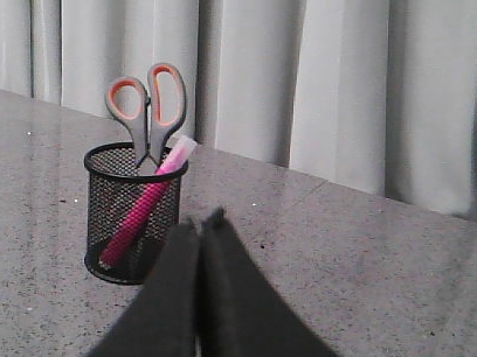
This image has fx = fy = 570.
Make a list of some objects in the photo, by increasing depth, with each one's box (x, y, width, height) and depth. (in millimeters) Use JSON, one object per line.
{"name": "black mesh pen holder", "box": [84, 142, 104, 143], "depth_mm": 472}
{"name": "pink marker", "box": [99, 135, 99, 135], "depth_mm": 499}
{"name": "scissors", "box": [105, 63, 81, 106], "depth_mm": 749}

